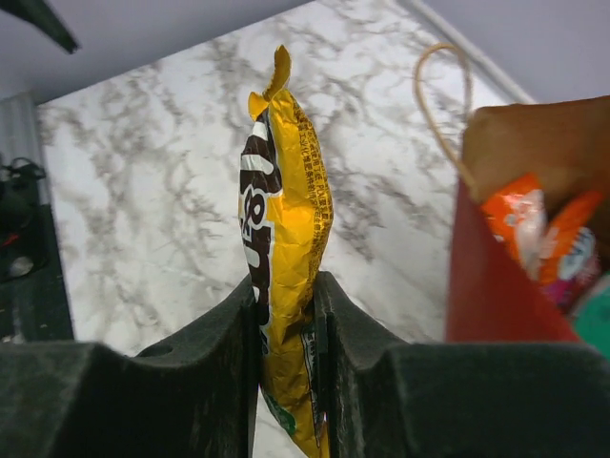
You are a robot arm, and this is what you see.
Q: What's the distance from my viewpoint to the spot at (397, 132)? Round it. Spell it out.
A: twenty-three inches
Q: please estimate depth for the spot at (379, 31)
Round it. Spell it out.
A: twenty-seven inches
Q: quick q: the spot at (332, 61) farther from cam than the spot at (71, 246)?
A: yes
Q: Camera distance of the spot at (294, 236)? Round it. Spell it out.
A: four inches
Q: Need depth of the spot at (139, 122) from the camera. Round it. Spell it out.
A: twenty-five inches
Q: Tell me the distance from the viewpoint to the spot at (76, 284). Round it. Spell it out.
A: twenty inches
